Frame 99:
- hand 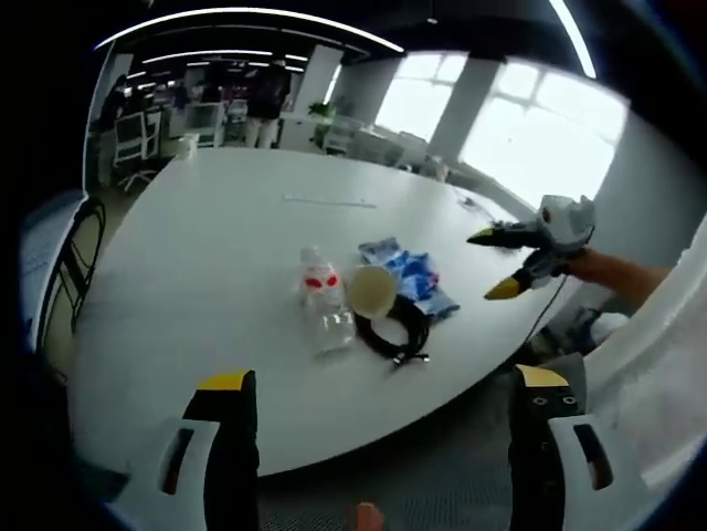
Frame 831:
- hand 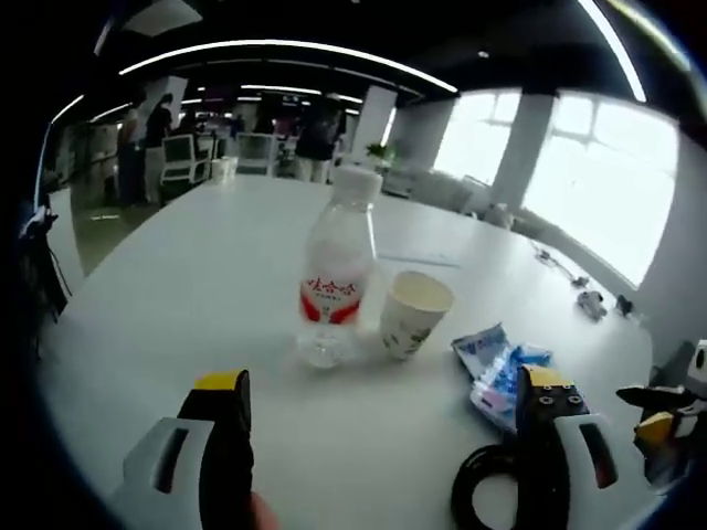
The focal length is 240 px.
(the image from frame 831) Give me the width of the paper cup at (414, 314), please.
5.3 cm
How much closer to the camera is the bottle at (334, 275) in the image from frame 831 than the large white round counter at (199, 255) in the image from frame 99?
16.7 cm
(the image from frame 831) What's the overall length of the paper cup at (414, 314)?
9.4 cm
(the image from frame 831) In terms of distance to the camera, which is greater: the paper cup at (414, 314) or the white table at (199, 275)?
the white table
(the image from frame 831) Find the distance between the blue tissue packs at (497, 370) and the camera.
23.3 cm
